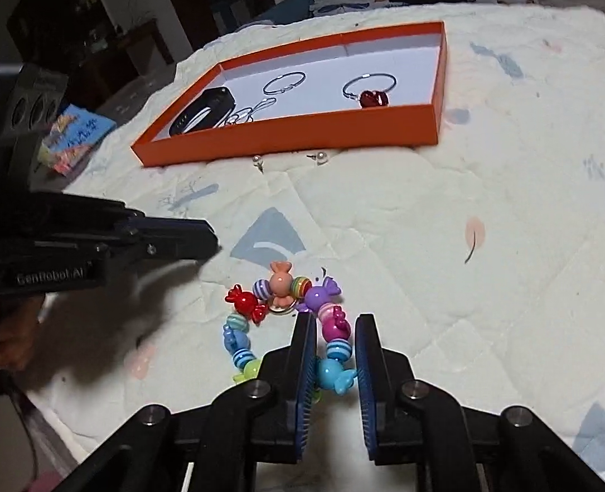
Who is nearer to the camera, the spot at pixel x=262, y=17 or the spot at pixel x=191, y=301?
the spot at pixel x=191, y=301
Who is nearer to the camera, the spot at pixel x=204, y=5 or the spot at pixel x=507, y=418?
the spot at pixel x=507, y=418
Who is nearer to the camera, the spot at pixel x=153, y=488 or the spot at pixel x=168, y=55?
the spot at pixel x=153, y=488
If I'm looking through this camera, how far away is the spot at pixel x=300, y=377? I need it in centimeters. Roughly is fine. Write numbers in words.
eight centimetres
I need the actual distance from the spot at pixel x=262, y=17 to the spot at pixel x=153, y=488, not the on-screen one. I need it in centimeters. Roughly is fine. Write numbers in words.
one hundred seventy-eight centimetres
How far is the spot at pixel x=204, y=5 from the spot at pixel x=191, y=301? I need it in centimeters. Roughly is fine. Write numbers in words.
two hundred seventy-seven centimetres
